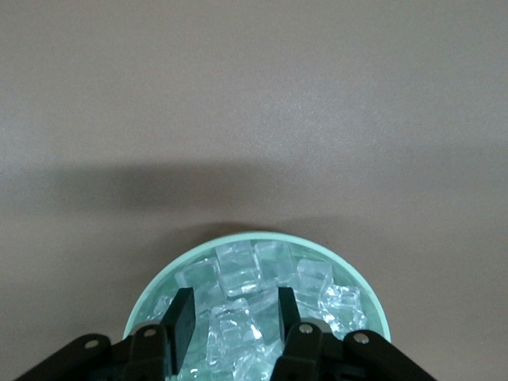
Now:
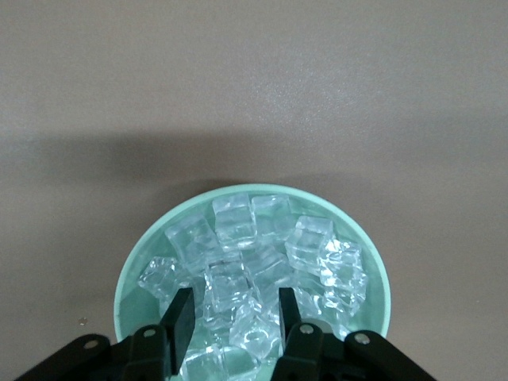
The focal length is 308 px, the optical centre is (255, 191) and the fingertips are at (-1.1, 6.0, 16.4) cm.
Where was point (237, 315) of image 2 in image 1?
[239, 360]
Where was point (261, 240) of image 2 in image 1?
[264, 283]
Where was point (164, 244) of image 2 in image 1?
[171, 287]
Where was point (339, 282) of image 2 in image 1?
[341, 326]
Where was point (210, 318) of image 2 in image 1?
[213, 362]
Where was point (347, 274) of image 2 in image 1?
[347, 317]
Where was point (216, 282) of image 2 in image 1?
[220, 328]
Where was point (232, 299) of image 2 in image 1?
[235, 343]
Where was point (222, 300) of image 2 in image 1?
[225, 344]
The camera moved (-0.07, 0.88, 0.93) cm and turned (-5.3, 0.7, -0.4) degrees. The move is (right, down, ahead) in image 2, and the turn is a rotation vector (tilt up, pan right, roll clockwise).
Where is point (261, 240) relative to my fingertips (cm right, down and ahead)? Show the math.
Match in image 1: (264, 283)
Lens distortion: small
With the camera's turn undone = (264, 283) rotated by (5.3, -0.7, 0.4) degrees = (260, 253)
Parallax in y = 253 − 240 = 13 px
Pixels from centre = 253 − 191 = 62 px
Depth = (focal length × move down − pixels from centre × move ahead) ÷ parallax = (308 × 0.88 − 62 × 0.93) ÷ 13 = (271.04 − 57.66) ÷ 13 = 213.38 ÷ 13 = 16.4 cm
Right of the camera = (x − centre x) × depth ÷ focal length = (261 − 255) × 16.4 ÷ 308 = 0.3 cm
Down from the camera = (y − centre y) × depth ÷ focal length = (240 − 191) × 16.4 ÷ 308 = 2.6 cm
Offset = (right, down, depth) − fingertips = (0.3, 2.6, 16.4) − (-1.1, 6.0, 16.4) = (1.4, -3.4, 0.0) cm
Is that point where the fingertips would close? no
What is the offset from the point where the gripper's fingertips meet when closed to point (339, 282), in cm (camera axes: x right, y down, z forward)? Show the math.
Match in image 1: (341, 326)
Lens distortion: small, but there's too little parallax to triangulate reliably
Estimated depth ≈ 16.4 cm
Right of the camera = (x − centre x) × depth ÷ focal length = (339 − 255) × 16.4 ÷ 308 = 4.5 cm
Down from the camera = (y − centre y) × depth ÷ focal length = (282 − 191) × 16.4 ÷ 308 = 4.8 cm
Offset = (right, down, depth) − fingertips = (4.5, 4.8, 16.4) − (-1.1, 6.0, 16.4) = (5.6, -1.2, 0.0) cm
Is that point where the fingertips would close? no
